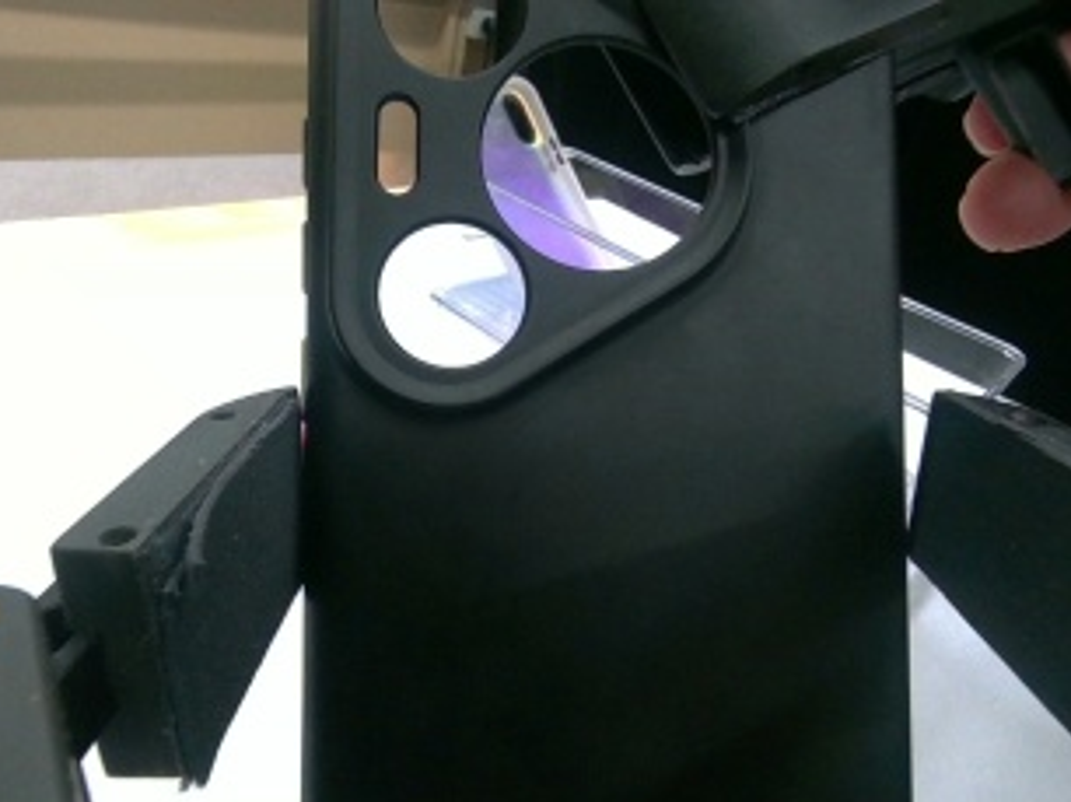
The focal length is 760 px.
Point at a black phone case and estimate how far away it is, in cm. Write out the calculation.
Position in the image: (607, 611)
Edge pixels: (309, 420), (897, 420)
Apparent span = 897 - 309 = 588 px
Actual span ≈ 7.0 cm
Depth = focal length * actual span / apparent span = 760 * 7.0 / 588 = 9.0 cm
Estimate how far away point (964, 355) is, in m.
0.320
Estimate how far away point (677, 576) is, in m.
0.085
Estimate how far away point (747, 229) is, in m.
0.092
